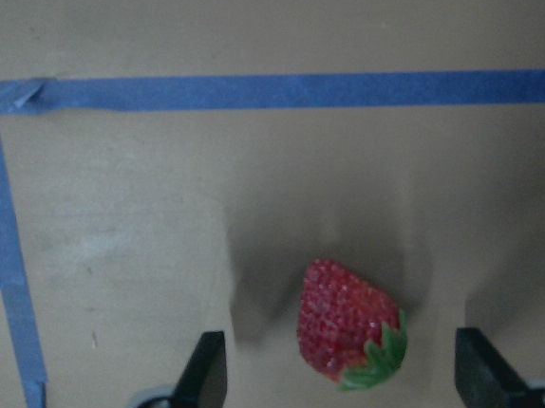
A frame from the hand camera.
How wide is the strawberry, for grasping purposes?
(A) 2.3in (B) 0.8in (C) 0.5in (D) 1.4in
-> D
